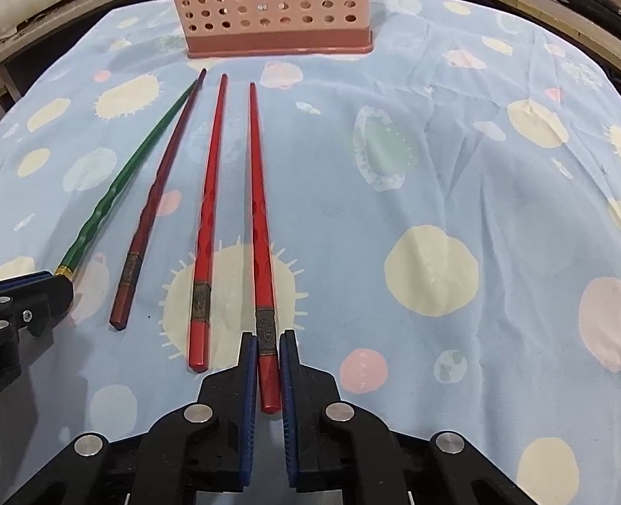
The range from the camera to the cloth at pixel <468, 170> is 188 millimetres.
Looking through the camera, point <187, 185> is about 195 millimetres away.
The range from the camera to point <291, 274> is 159 millimetres.
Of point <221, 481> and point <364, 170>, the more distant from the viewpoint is point <364, 170>.
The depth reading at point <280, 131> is 217 millimetres.
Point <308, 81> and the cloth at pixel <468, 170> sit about 138 millimetres from each other.
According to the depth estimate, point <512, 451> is 106 millimetres from the camera.
